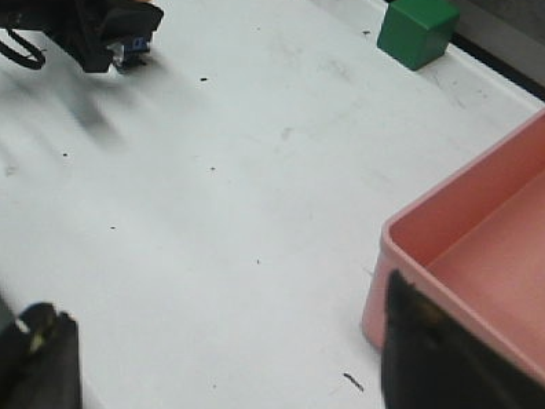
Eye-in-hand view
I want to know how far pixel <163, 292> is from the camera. 18.0in
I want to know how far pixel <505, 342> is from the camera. 14.0in
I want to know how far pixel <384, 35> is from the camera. 25.6in
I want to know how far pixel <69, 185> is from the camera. 19.7in
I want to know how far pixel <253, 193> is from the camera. 20.6in
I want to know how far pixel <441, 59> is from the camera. 26.1in
